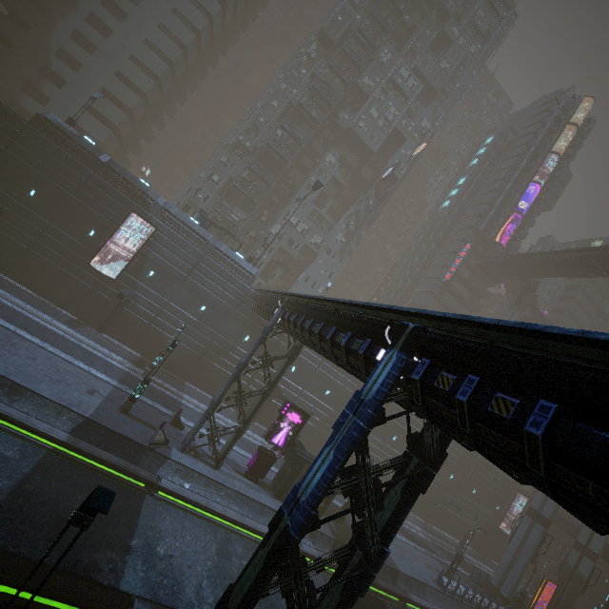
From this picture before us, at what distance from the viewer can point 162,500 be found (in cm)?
1614

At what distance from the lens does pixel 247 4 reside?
49594 millimetres

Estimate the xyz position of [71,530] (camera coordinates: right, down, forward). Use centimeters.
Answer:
(-903, 877, 1181)

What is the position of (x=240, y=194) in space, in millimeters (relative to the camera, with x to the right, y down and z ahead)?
(-10006, -17122, 47438)

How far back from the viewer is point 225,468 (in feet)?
69.1

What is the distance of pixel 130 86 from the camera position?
41.0m

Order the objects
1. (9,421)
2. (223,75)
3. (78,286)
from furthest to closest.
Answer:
(223,75) → (78,286) → (9,421)

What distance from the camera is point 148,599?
447 inches

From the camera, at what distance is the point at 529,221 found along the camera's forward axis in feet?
200

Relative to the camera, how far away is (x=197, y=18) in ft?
139

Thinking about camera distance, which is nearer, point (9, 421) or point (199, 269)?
point (9, 421)

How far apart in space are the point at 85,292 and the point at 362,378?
95.0 ft

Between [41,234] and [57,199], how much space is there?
3.49m

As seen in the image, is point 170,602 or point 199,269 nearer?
point 170,602

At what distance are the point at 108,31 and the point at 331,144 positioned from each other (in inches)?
1302

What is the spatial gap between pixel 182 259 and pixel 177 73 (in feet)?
109

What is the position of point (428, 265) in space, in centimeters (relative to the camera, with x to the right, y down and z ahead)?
(2449, -760, 6006)

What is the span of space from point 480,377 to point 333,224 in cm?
4731

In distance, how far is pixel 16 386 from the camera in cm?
1552

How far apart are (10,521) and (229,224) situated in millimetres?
38516

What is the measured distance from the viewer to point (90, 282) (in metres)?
28.7

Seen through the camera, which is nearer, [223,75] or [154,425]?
[154,425]

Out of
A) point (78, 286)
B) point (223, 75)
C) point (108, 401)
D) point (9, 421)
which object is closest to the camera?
point (9, 421)
